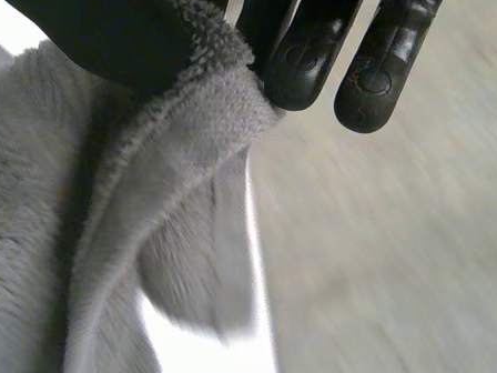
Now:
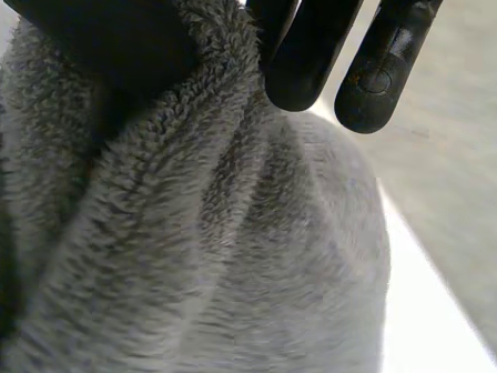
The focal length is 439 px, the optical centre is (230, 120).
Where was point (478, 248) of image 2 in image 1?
[302, 248]
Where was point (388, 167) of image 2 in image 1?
[262, 154]
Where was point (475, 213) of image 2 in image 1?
[312, 219]
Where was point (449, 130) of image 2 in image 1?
[325, 142]
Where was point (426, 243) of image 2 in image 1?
[263, 230]
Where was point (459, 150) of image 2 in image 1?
[325, 162]
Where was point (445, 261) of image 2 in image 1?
[271, 250]
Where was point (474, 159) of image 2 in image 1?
[332, 174]
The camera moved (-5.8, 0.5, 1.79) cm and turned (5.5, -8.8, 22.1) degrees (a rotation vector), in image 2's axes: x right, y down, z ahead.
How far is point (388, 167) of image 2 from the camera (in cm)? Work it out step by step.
Same point in image 1: (262, 154)
Lens distortion: small
With the camera's turn undone = (262, 154) rotated by (-5.5, 8.8, -22.1) degrees = (349, 169)
Shift in x = 349 − 388 = -39 px
Pixels from centre = 349 − 230 = 119 px
Depth = (focal length × move right − pixels from centre × move ahead) ÷ shift = (439 × (-5.8) − 119 × 1.79) ÷ (-39) = (-2546.2 − 213.01) ÷ (-39) = -2759.21 ÷ (-39) = 70.7 cm
